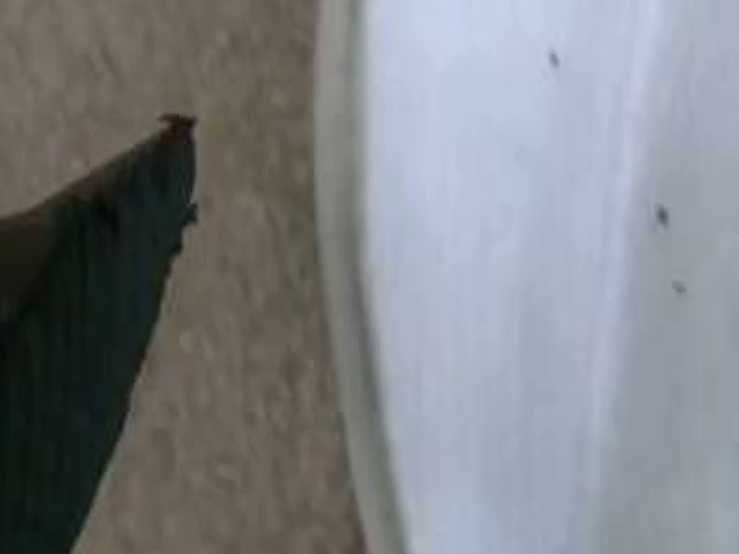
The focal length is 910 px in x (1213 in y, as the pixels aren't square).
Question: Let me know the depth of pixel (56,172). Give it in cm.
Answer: 17.1 centimetres.

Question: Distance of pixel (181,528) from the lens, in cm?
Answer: 16.6 centimetres.

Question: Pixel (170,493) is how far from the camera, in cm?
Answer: 16.6 centimetres.

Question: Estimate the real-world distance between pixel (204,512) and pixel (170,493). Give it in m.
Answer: 0.006 metres.

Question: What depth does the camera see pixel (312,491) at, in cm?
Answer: 16.3 centimetres.

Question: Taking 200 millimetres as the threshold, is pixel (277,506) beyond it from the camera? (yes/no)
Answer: No.

